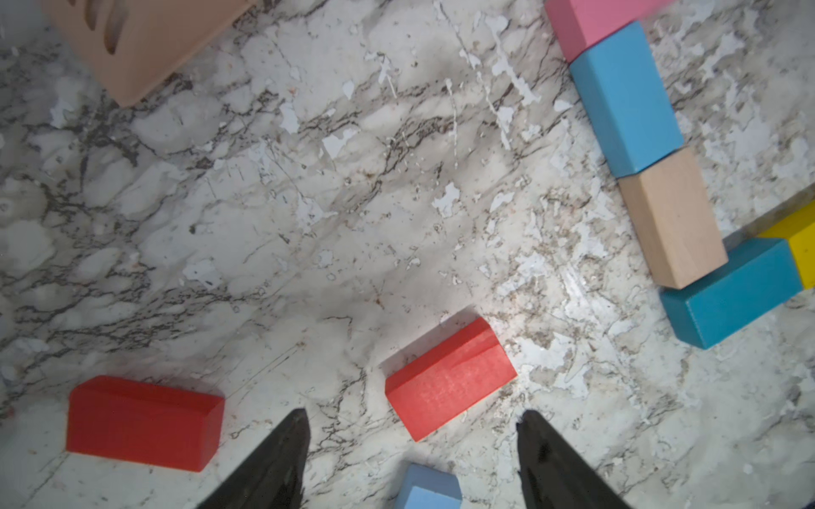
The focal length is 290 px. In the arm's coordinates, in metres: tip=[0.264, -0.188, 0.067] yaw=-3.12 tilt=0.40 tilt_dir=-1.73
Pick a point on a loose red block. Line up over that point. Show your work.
Loose red block: at (450, 378)
Going straight down, the gripper lands at: (403, 350)
Error right in the image ~ 0.022 m
Error up in the image ~ -0.007 m
Image right, in the arm's axes = (cos(yaw), sin(yaw)) = (cos(-3.12), sin(-3.12)) = (-1.000, -0.022)
Image up, in the arm's axes = (-sin(yaw), cos(yaw)) = (0.022, -1.000)
Move = error right * image right + error up * image up = 0.022 * (-1.000, -0.022) + (-0.007) * (0.022, -1.000) = (-0.022, 0.007) m
New position = tip + move = (0.264, -0.188) + (-0.022, 0.007) = (0.242, -0.181) m
Length of the move = sqrt((-0.022)**2 + 0.007**2) = 0.023 m
Lined up before moving (within 0.02 m)? 0.023 >= 0.02, so no
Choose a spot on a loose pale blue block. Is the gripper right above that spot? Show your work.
Loose pale blue block: at (428, 491)
Going straight down, the gripper lands at: (403, 350)
Error right in the image ~ 0.011 m
Error up in the image ~ -0.063 m
Image right, in the arm's axes = (cos(yaw), sin(yaw)) = (cos(-3.12), sin(-3.12)) = (-1.000, -0.022)
Image up, in the arm's axes = (-sin(yaw), cos(yaw)) = (0.022, -1.000)
Move = error right * image right + error up * image up = 0.011 * (-1.000, -0.022) + (-0.063) * (0.022, -1.000) = (-0.012, 0.063) m
New position = tip + move = (0.264, -0.188) + (-0.012, 0.063) = (0.252, -0.125) m
Length of the move = sqrt((-0.012)**2 + 0.063**2) = 0.064 m
Lined up (within 0.02 m)? 0.064 >= 0.02, so no
